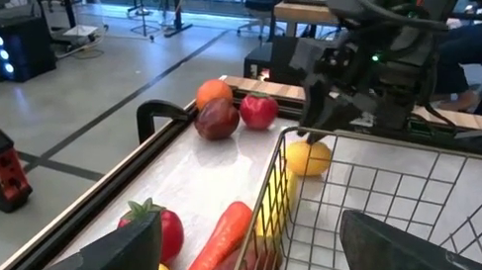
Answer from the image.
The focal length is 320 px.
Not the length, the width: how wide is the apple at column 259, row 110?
It measures about 6.8 cm.
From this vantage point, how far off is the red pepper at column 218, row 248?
Looks like 33.8 cm.
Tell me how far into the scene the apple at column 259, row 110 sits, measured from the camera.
Approximately 56.9 cm.
